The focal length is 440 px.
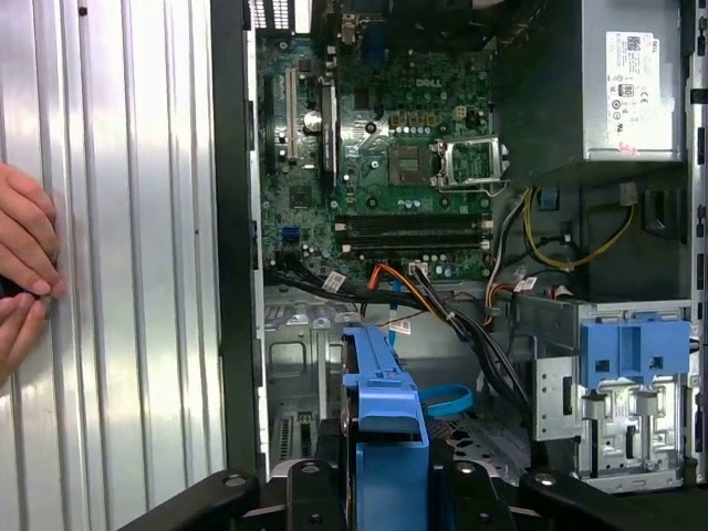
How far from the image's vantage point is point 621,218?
41.1 centimetres

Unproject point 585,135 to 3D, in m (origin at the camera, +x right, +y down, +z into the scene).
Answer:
(0.171, -0.098, 0.317)

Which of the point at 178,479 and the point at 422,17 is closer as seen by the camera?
the point at 422,17

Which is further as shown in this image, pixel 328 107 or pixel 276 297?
pixel 276 297

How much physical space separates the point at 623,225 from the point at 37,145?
0.563 metres

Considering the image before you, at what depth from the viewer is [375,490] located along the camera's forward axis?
126mm

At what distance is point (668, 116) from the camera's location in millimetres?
323

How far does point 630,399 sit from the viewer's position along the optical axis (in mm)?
324

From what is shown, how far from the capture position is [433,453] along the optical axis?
13.1cm

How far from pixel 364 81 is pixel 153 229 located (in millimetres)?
258

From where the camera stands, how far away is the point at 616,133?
1.049 ft

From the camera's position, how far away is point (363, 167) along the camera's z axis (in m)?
0.441

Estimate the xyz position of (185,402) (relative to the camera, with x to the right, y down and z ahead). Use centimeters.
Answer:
(-17.0, 13.4, 44.6)

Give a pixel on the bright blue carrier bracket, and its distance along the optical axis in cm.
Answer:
[385, 416], 12.9 cm

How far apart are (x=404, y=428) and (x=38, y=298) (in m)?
0.412

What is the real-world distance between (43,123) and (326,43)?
28.6cm

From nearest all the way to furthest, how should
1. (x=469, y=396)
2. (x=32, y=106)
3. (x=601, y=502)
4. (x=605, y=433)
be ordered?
(x=601, y=502)
(x=469, y=396)
(x=605, y=433)
(x=32, y=106)

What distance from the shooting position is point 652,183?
0.348 m
